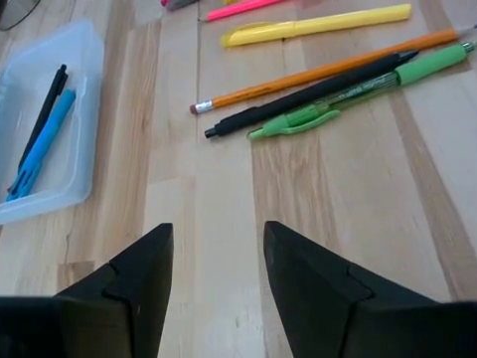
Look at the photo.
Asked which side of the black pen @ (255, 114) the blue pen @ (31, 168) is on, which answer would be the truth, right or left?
left
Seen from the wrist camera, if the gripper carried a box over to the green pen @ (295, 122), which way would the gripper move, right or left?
right
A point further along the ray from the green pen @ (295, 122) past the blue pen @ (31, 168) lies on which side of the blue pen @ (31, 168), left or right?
left
